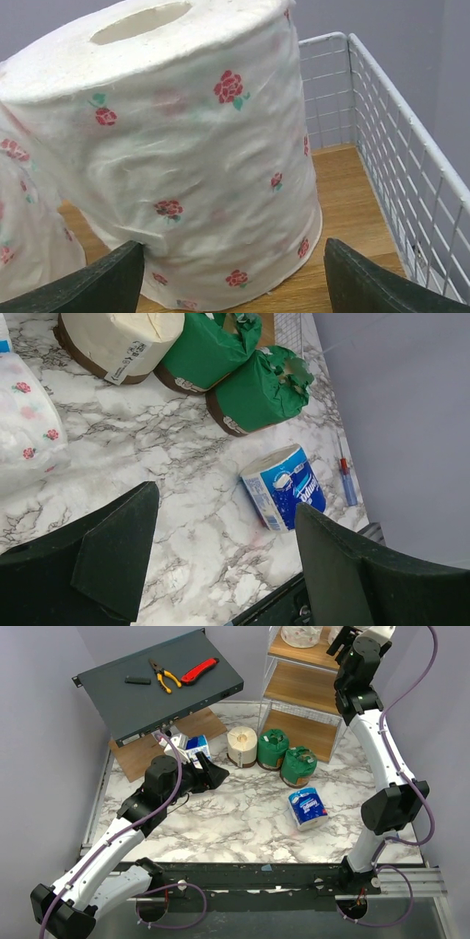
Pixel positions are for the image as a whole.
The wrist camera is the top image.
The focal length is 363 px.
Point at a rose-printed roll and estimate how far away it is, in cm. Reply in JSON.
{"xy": [200, 153], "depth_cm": 10.9}
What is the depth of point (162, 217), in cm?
12.1
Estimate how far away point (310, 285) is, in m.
0.163
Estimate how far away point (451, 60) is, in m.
0.391
